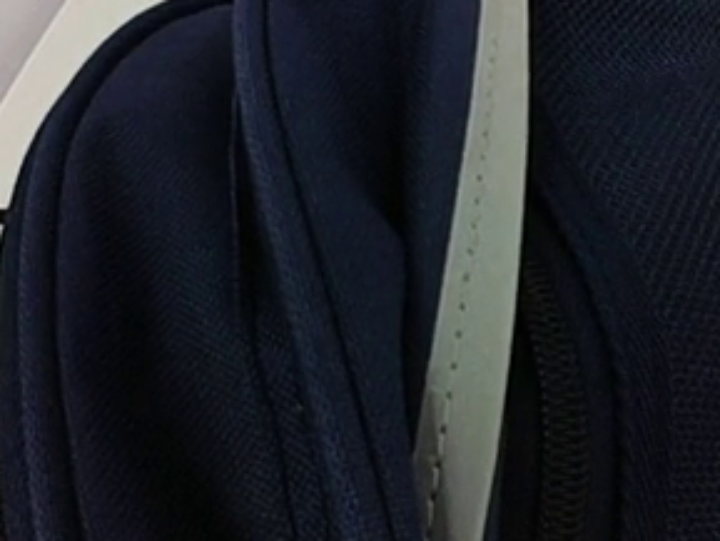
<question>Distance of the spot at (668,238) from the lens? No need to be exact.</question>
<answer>The camera is 13 cm from the spot at (668,238).</answer>
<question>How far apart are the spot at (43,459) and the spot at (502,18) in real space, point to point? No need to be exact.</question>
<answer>Best guess: 9 cm.</answer>
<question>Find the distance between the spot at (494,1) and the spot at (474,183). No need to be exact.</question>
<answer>The distance is about 4 cm.</answer>
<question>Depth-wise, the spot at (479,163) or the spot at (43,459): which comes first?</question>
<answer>The spot at (43,459), it seems.</answer>
